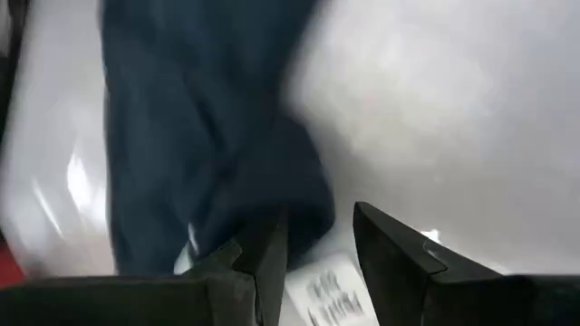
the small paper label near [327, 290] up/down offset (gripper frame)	Down 2.5 in.
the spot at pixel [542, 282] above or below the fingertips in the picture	Below.
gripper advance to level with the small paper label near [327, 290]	1.2 in.
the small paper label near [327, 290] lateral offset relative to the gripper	Right 0.4 in.
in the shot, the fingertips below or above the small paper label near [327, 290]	Above.
